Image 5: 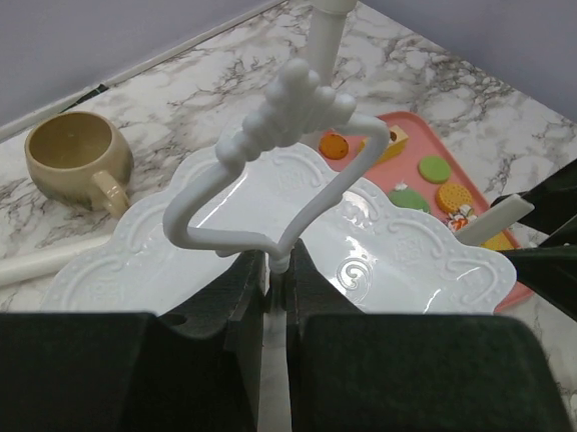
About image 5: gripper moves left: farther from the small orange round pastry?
Yes.

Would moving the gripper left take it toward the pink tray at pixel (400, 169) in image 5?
No.

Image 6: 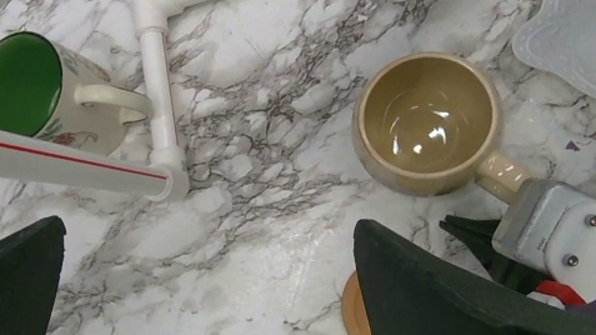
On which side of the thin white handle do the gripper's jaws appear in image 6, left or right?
Right.

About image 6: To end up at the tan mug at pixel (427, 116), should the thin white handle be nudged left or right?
Right.

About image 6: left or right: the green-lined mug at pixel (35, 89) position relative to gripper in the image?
Left.

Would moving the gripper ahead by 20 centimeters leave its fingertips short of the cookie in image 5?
Yes.

